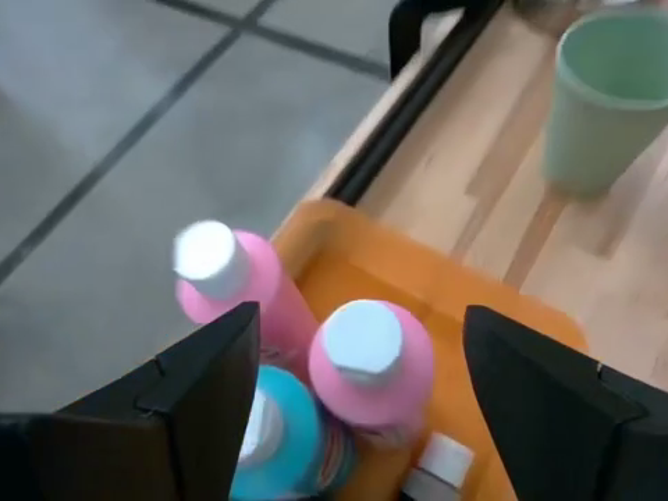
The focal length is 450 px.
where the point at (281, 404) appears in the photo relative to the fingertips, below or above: below
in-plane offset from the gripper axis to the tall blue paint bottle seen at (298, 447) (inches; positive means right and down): -0.8, 2.6
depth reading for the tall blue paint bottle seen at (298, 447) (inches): 6.4
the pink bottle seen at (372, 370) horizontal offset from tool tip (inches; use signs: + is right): 0.2
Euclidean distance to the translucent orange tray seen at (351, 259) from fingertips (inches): 9.2
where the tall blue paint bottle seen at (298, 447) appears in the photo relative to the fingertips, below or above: below
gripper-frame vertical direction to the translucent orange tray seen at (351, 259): down
